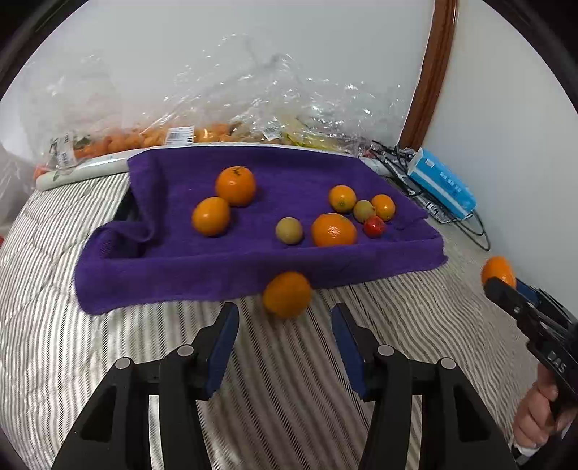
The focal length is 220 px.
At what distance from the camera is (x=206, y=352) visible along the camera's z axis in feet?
0.253

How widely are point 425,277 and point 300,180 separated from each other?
0.207m

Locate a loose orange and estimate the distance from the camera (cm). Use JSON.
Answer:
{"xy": [287, 295], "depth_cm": 14.1}

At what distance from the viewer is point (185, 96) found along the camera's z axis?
0.973ft

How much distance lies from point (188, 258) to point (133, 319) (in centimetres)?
6.6

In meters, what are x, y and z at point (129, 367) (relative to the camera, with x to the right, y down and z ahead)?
(-0.060, 0.045, 0.061)

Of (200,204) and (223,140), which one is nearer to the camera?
(200,204)

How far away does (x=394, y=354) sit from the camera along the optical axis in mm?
71

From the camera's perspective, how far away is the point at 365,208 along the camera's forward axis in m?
0.240

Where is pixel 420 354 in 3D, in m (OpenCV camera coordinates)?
(0.114, 0.088, 0.148)

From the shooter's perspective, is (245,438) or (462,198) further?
(462,198)

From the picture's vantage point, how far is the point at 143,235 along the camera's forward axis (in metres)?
0.156

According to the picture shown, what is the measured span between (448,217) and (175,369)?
17.83 inches

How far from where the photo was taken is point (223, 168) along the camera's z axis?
27.5cm

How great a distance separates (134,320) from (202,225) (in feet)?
0.314

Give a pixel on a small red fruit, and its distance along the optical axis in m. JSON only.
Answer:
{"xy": [374, 226], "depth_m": 0.227}

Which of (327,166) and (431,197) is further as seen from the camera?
(431,197)

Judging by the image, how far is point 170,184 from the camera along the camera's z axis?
0.776 ft

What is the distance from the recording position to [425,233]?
0.228 metres
